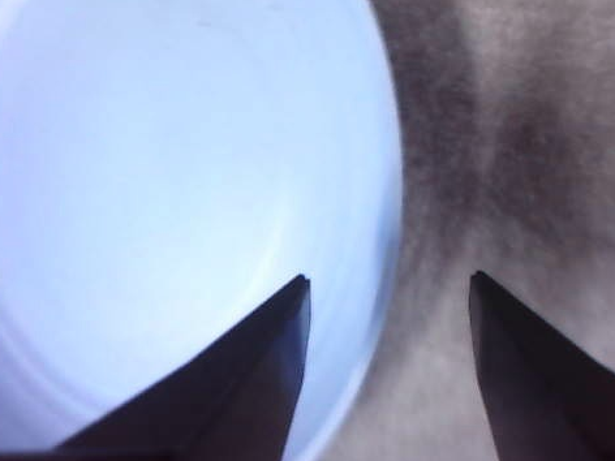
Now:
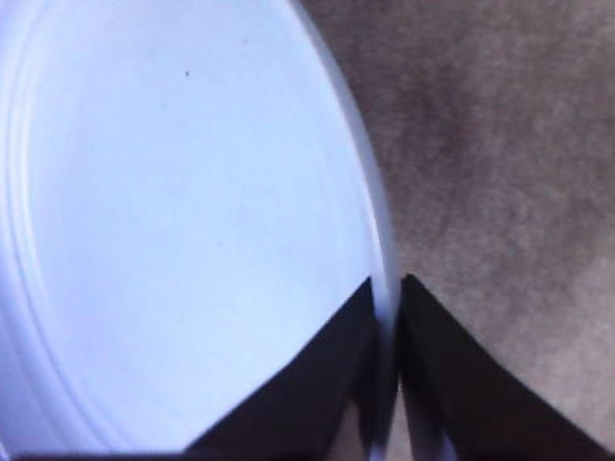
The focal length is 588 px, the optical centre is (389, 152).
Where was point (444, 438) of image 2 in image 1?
on the gripper
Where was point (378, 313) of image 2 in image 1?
on the gripper
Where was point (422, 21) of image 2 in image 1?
out of view
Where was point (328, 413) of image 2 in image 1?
on the gripper
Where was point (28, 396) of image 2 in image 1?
out of view
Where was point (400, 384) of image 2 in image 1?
on the gripper
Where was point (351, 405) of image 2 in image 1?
on the gripper
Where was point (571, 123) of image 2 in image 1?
[584, 131]
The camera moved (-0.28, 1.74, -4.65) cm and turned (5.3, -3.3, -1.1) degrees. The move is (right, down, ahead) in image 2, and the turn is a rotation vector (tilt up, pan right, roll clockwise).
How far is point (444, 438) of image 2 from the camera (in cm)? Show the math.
Same point in image 1: it moves with the camera, so can't triangulate
Depth ≈ 7.0 cm
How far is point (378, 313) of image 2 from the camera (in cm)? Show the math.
Same point in image 1: it moves with the camera, so can't triangulate
Depth ≈ 10.4 cm
